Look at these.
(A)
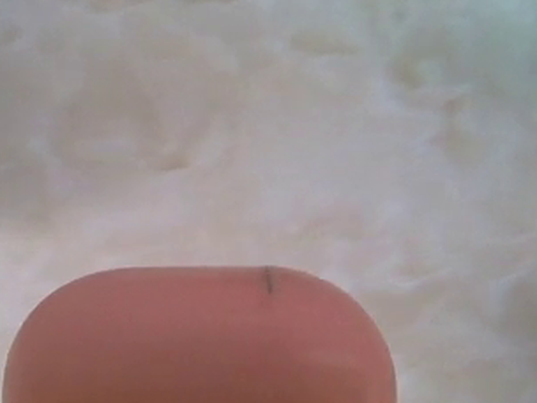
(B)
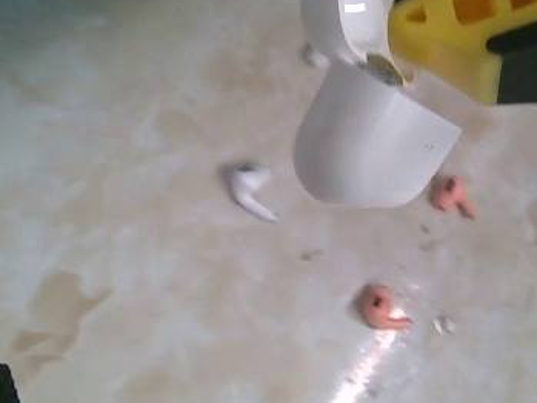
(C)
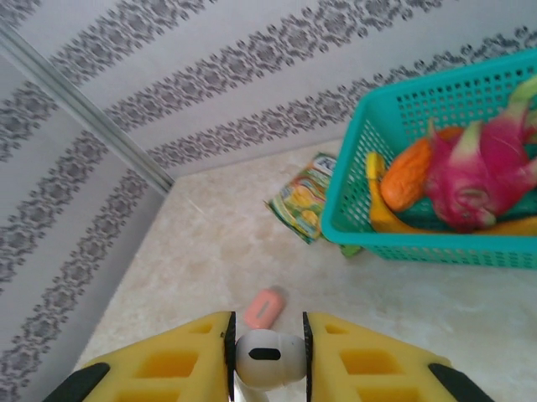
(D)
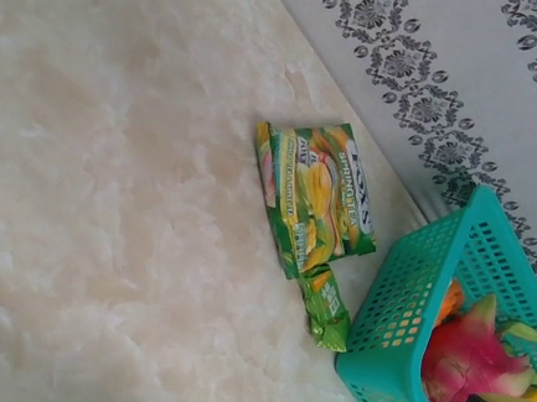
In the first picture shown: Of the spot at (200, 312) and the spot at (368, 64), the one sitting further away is the spot at (368, 64).
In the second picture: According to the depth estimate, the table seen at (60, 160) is 29.1 cm from the camera.
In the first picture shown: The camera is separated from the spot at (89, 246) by 16.8 cm.
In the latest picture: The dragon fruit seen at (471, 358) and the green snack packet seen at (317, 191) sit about 22.1 cm from each other.
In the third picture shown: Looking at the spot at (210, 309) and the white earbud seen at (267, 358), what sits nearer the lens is the white earbud seen at (267, 358).
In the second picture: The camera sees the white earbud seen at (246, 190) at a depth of 31.3 cm.
